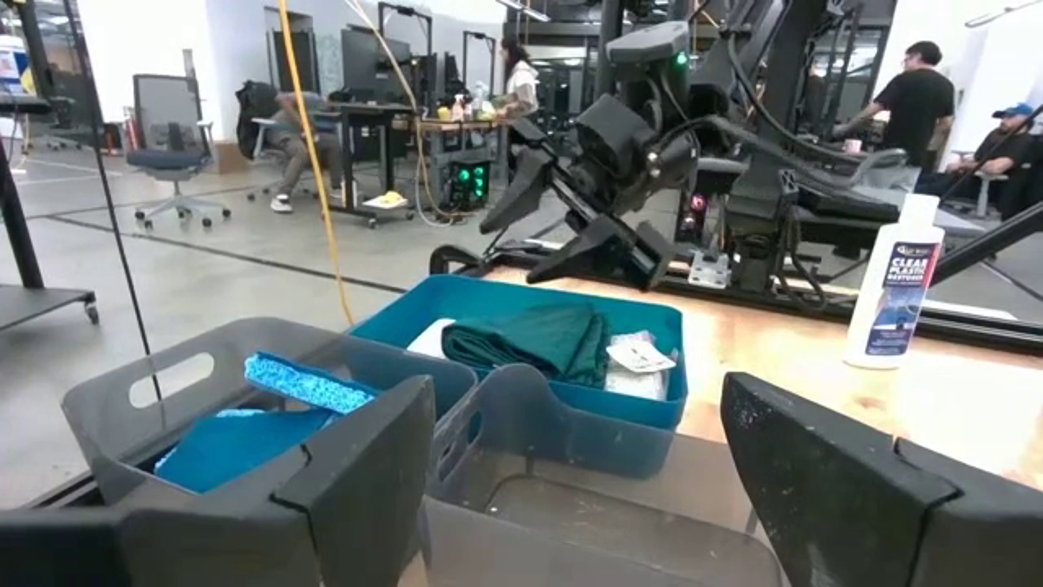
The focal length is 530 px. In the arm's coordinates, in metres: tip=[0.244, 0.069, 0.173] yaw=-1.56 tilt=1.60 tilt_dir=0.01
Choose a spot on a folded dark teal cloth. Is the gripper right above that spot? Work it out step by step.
Folded dark teal cloth: pixel (530, 341)
Spot straight below the gripper: below the picture
Error right in the picture ≈ -0.002 m
Error up in the picture ≈ 0.252 m
Picture right, in the arm's axes = (cos(yaw), sin(yaw)) = (cos(-1.56), sin(-1.56)) = (0.011, -1.000)
Picture up, in the arm's axes = (-sin(yaw), cos(yaw)) = (1.000, 0.011)
Move = error right · picture right + error up · picture up = -0.002 · (0.011, -1.000) + 0.252 · (1.000, 0.011) = (0.252, 0.005) m
New position = tip + move = (0.244, 0.069) + (0.252, 0.005) = (0.496, 0.074) m
Distance to move = √(0.252² + 0.005²) = 0.252 m
Lined up (within 0.02 m)? 0.252 ≥ 0.02, so no
